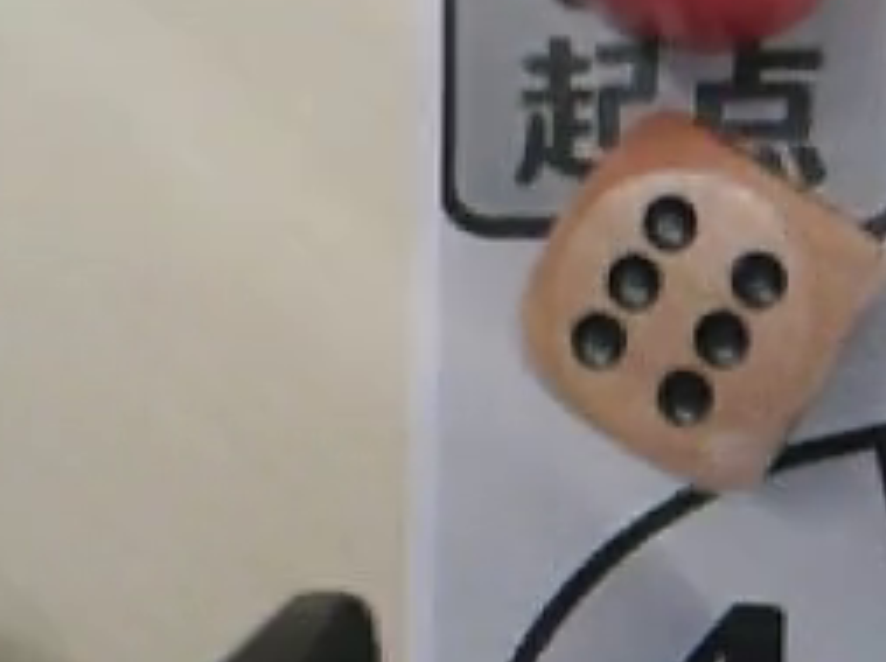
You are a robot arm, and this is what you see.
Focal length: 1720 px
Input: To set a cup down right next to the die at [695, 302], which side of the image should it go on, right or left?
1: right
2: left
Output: 1
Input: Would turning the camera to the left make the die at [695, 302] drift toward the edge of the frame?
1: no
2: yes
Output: 2
